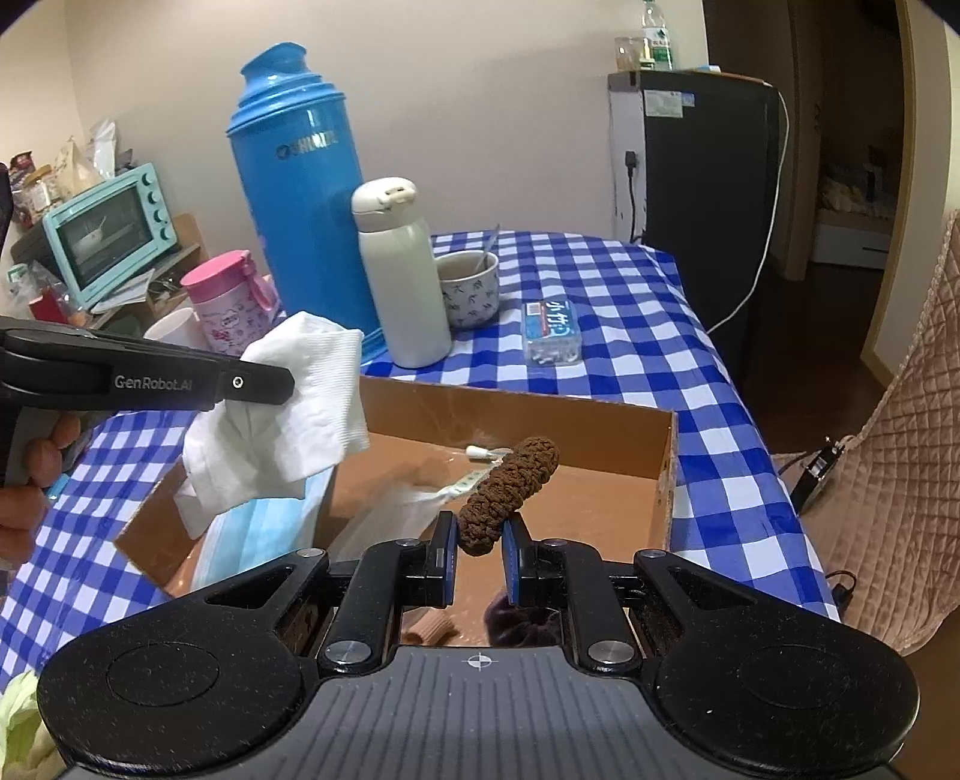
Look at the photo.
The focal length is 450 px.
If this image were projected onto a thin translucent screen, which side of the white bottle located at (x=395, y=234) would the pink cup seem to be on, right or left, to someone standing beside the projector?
Left
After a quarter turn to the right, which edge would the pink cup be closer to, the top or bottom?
Top
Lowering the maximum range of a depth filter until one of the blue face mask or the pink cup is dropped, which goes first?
The pink cup
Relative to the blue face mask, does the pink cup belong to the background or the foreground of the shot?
The background
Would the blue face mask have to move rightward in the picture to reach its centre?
Yes
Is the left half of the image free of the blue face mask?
No
